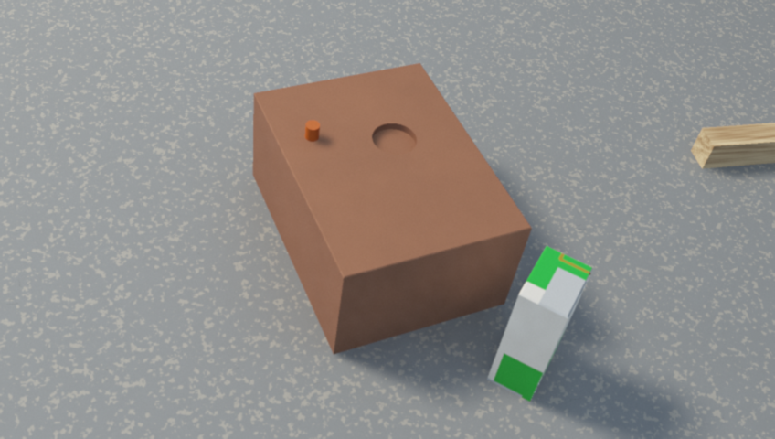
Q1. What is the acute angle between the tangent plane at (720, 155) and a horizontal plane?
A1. about 90°

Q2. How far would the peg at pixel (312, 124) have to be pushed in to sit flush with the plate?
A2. about 0.9 cm

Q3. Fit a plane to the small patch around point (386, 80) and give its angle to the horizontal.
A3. about 0°

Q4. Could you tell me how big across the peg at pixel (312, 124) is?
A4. about 0.7 cm

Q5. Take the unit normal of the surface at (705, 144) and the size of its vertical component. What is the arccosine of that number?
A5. about 90°

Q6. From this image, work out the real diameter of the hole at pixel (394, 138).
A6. about 2.4 cm

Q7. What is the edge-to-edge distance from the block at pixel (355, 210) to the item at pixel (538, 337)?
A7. about 1.9 cm

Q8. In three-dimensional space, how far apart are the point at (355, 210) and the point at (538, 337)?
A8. about 10.8 cm

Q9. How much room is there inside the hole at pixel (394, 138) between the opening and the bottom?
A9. about 0.4 cm

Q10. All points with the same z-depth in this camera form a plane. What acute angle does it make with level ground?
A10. about 42°

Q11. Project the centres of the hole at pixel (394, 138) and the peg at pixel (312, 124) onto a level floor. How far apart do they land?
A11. about 4.4 cm

